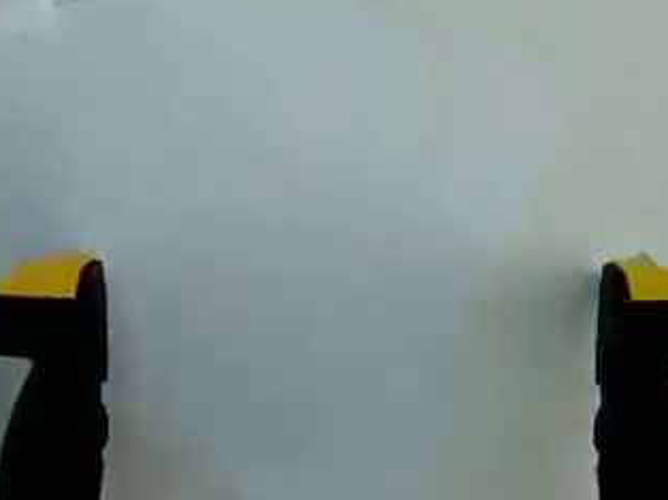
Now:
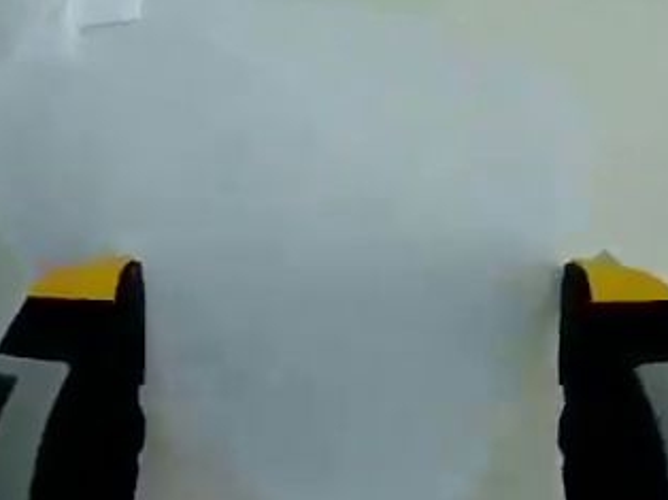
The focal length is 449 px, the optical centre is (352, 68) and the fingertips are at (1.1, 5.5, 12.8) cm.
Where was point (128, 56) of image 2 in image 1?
[90, 45]
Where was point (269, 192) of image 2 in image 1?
[231, 179]
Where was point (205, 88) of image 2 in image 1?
[166, 73]
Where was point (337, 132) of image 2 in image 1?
[297, 114]
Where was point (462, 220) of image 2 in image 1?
[431, 203]
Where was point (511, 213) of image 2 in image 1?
[482, 196]
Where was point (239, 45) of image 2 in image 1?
[198, 28]
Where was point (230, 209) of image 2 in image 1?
[194, 198]
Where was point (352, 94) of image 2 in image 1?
[311, 73]
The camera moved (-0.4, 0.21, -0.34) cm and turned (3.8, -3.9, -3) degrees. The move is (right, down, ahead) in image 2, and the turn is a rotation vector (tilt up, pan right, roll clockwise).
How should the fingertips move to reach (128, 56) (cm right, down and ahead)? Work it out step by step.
In image 1: (90, 45)
Lens distortion: too large to triangulate
Depth: about 21.5 cm
Right of the camera: about -11.7 cm
Down from the camera: about -0.6 cm
From the fingertips = (right, down, depth) - fingertips = (-11.7, -0.6, 21.5) - (1.1, 5.5, 12.8) = (-12.8, -6.1, 8.7) cm
Between the fingers? no
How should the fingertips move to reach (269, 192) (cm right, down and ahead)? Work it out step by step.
In image 1: (231, 179)
Lens distortion: too large to triangulate
Depth: about 14.5 cm
Right of the camera: about -2.8 cm
Down from the camera: about 4.2 cm
From the fingertips = (right, down, depth) - fingertips = (-2.8, 4.2, 14.5) - (1.1, 5.5, 12.8) = (-3.9, -1.3, 1.7) cm
Between the fingers? no
